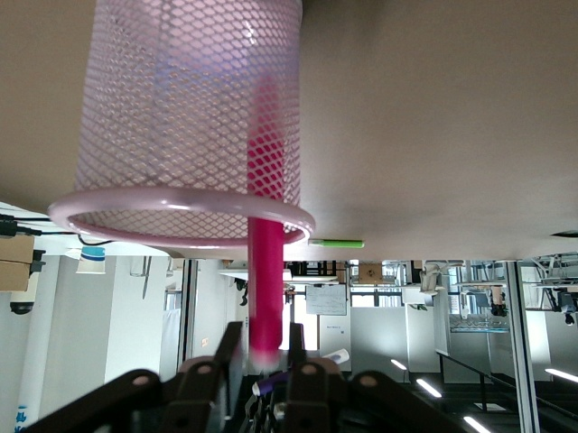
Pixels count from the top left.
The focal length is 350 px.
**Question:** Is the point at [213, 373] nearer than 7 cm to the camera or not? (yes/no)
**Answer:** no

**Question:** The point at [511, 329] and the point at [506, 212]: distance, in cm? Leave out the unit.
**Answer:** 99.4

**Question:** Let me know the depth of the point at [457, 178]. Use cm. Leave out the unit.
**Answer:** 36.6

